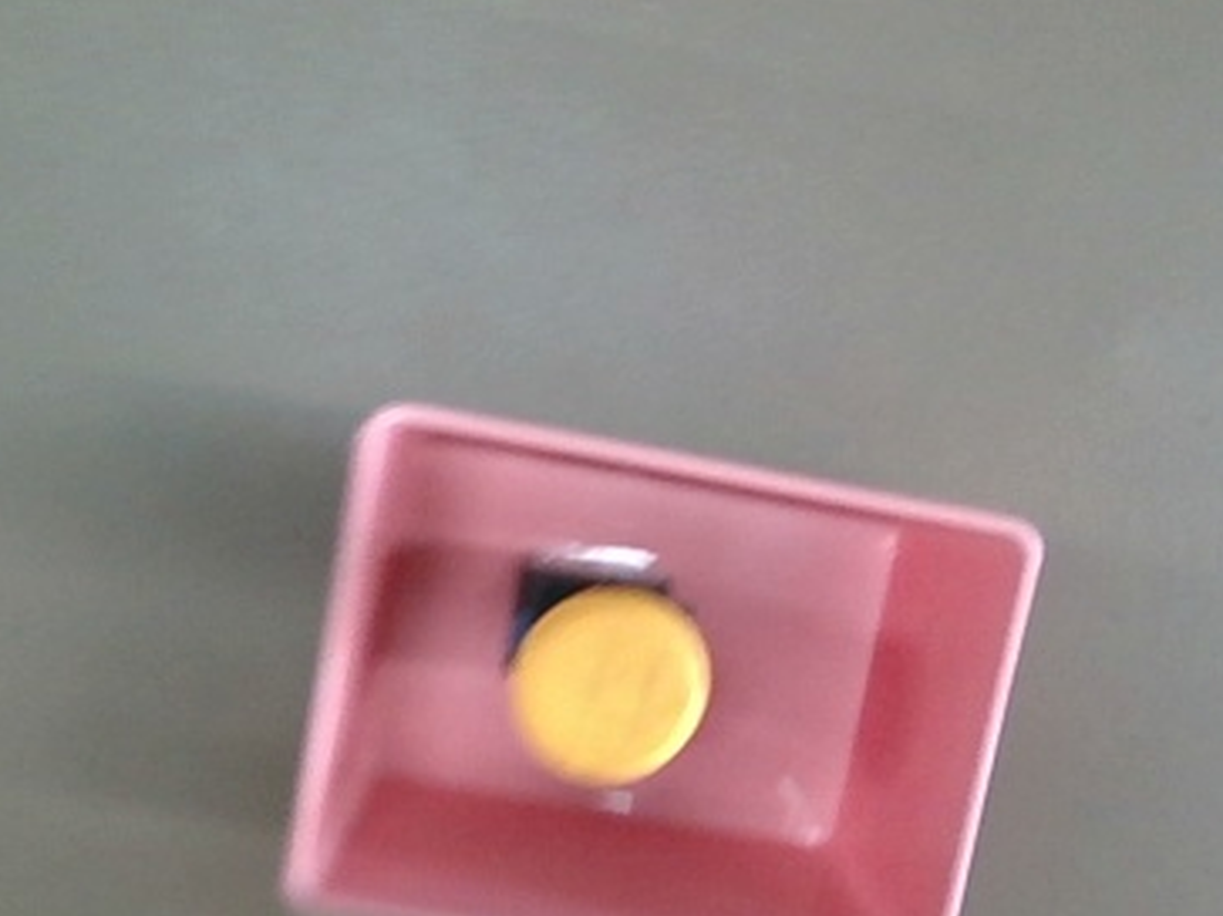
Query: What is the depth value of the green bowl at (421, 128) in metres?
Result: Not found
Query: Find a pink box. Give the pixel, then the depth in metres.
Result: (965, 695), 0.293 metres
